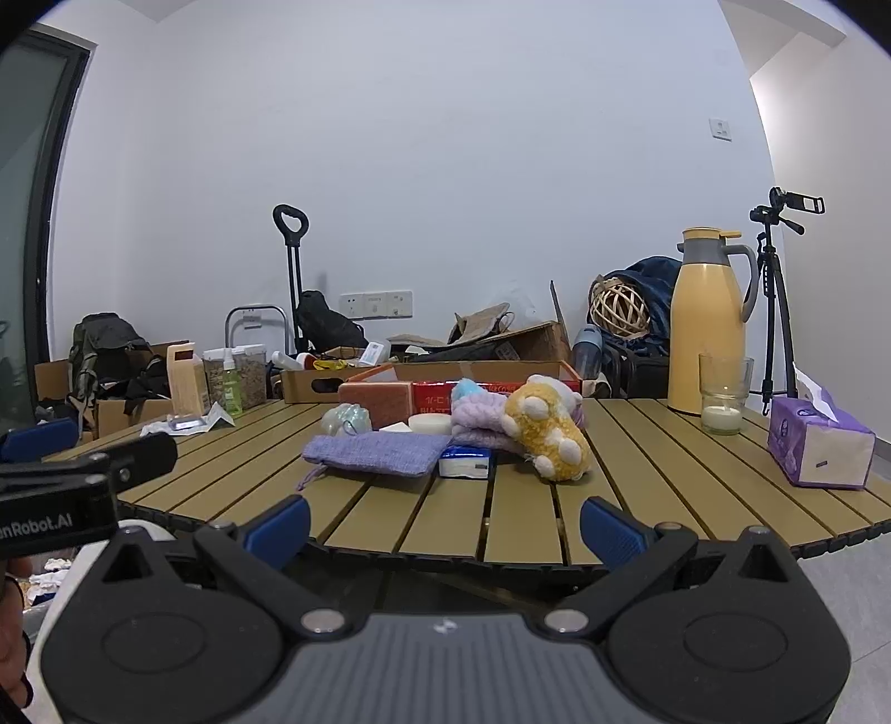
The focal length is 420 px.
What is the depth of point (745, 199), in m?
1.048
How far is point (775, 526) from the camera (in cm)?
24.4
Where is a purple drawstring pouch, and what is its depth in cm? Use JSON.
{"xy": [388, 453], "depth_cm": 37.8}
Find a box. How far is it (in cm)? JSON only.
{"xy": [394, 390], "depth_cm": 52.9}
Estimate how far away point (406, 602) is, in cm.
26.6
